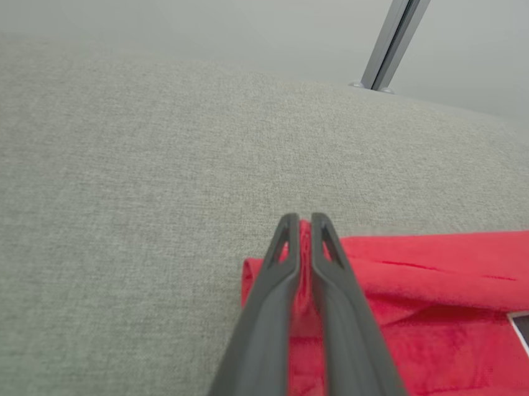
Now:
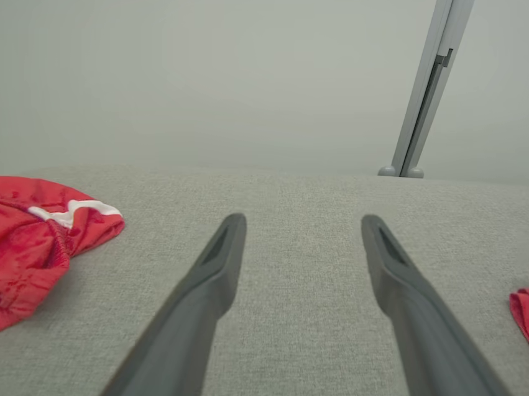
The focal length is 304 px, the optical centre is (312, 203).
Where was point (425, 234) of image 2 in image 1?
[394, 154]
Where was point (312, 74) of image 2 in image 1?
out of view
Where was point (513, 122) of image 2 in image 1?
[500, 48]
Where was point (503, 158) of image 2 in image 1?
[480, 89]
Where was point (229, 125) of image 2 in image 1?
[165, 3]
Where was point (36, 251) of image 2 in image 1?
out of view
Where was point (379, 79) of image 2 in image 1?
out of view
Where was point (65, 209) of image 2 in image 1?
out of view
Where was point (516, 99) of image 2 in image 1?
[509, 20]
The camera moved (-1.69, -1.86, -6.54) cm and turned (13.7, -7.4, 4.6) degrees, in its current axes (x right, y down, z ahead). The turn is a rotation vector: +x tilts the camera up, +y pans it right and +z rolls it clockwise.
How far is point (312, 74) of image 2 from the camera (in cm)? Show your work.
Match in image 1: out of view, so can't triangulate
Estimated depth ≈ 60.3 cm
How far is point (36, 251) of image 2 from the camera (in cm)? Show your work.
Match in image 1: out of view, so can't triangulate
Estimated depth ≈ 20.2 cm
